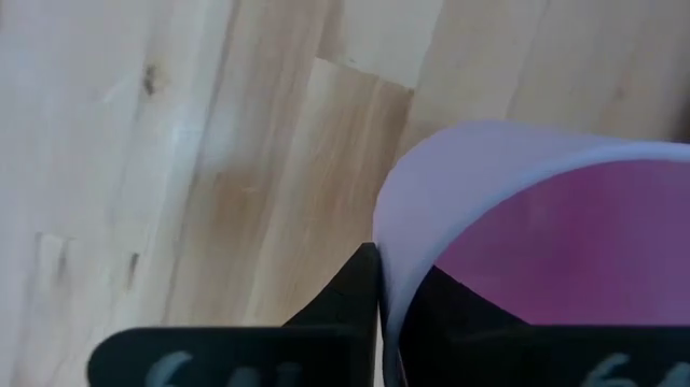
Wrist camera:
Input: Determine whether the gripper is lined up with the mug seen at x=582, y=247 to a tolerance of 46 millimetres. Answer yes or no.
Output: no
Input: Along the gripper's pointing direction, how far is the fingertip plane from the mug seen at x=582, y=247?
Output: approximately 15 millimetres
